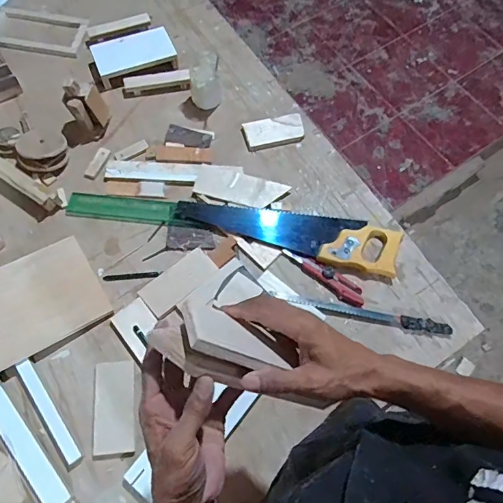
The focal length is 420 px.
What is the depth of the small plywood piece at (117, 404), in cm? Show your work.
Edge pixels: (114, 362), (114, 456)
Actual size ≈ 14.3 cm
Size in the image = 456 - 362 = 94 px
Depth = focal length · actual size / size in the image = 420 · 14.3 / 94 = 63.9 cm
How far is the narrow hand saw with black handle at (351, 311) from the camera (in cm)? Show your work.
Edge pixels: (276, 297), (452, 328)
Actual size ≈ 30.0 cm
Size in the image = √((452 - 276)² + (328 - 297)²) = 179 px
Depth = focal length · actual size / size in the image = 420 · 30.0 / 179 = 70.4 cm
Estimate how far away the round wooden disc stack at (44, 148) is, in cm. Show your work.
Edge pixels: (14, 147), (68, 147)
Actual size ≈ 9.9 cm
Size in the image = 68 - 14 = 54 px
Depth = focal length · actual size / size in the image = 420 · 9.9 / 54 = 77.0 cm
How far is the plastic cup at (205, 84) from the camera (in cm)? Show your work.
Edge pixels: (205, 51), (210, 110)
Actual size ≈ 11.6 cm
Size in the image = √((210 - 205)² + (110 - 51)²) = 59 px
Depth = focal length · actual size / size in the image = 420 · 11.6 / 59 = 82.6 cm
